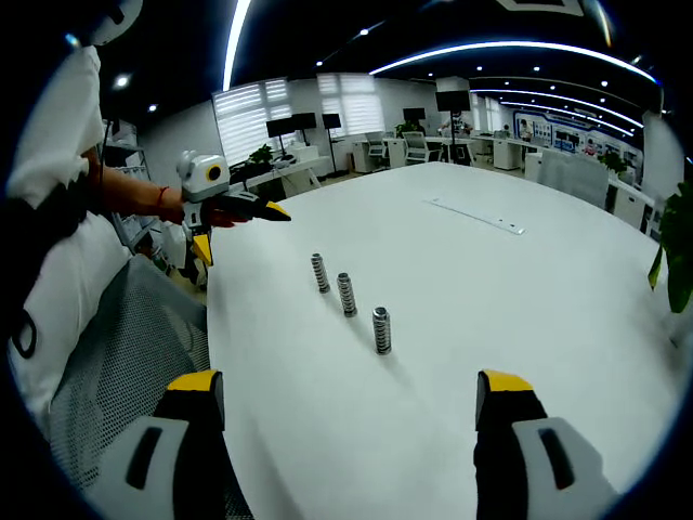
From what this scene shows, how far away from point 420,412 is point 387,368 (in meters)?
0.058

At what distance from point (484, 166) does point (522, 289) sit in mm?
5622

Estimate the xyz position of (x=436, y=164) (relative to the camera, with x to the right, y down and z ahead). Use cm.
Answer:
(47.2, -57.2, 109.8)

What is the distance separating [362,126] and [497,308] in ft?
18.452

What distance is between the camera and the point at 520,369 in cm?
16.8

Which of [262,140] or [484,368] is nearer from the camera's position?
[484,368]

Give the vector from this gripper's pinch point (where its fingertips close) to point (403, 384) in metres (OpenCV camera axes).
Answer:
(0.046, 0.048, 0.067)

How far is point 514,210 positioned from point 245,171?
229.8cm

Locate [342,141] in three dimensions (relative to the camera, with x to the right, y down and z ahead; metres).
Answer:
(-0.192, -2.899, 4.645)

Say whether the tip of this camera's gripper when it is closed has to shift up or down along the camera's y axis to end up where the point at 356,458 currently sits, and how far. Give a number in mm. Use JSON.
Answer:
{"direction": "down", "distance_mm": 94}

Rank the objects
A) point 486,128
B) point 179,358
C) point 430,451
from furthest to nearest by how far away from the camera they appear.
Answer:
point 486,128 → point 179,358 → point 430,451

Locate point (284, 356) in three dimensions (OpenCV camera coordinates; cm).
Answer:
(-7.7, 10.2, 24.1)

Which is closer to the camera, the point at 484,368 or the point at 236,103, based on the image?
the point at 484,368

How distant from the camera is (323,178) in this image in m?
4.793

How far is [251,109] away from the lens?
3472 millimetres

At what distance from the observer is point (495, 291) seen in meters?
0.268

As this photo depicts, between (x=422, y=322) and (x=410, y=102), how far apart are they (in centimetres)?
668.9

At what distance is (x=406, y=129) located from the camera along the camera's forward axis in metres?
3.519

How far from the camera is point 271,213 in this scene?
342 mm

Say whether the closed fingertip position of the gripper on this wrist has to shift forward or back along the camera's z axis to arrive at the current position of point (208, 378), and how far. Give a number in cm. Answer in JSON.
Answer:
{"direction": "back", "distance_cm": 4.5}

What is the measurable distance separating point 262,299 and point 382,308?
0.216 m

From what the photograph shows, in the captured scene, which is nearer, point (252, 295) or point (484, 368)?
point (484, 368)

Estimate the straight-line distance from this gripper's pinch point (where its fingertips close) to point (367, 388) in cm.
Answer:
8.9

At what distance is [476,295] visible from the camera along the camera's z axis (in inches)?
10.66

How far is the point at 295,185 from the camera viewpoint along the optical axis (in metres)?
2.903

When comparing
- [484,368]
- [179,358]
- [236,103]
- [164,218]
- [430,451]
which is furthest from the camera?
[236,103]

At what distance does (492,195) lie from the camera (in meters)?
0.589
